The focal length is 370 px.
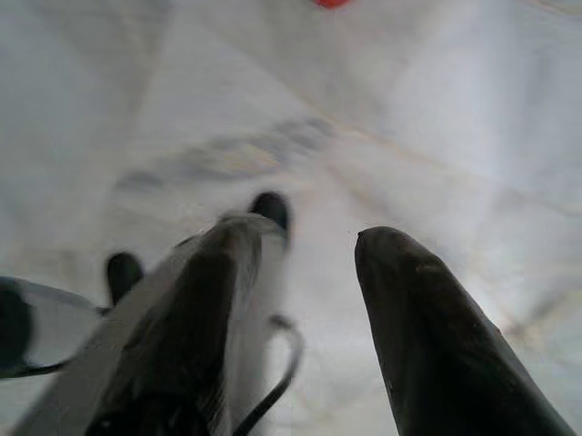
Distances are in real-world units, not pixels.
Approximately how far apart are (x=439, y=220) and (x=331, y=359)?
12.05 inches

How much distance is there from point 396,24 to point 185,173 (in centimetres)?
43.0

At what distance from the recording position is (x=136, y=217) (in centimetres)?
64.4

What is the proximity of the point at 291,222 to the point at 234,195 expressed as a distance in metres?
0.109

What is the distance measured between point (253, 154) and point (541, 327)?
582 mm

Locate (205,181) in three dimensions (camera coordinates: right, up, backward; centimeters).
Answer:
(-14.0, 5.4, -62.9)

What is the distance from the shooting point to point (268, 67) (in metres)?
0.608

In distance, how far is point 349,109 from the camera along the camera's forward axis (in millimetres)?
606

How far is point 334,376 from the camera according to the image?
0.645 m

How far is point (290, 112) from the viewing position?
24.06 inches

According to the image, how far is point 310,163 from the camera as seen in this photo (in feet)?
2.023

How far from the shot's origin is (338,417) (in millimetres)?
656

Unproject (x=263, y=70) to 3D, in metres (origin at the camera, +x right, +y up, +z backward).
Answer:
(-0.040, 0.237, -0.609)

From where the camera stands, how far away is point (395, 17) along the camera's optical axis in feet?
1.939

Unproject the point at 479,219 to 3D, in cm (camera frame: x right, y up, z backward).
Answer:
(32.7, -1.1, -61.5)

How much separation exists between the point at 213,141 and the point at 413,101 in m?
0.341

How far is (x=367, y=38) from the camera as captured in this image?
0.595 m

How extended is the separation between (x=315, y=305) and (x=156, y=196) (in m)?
0.335
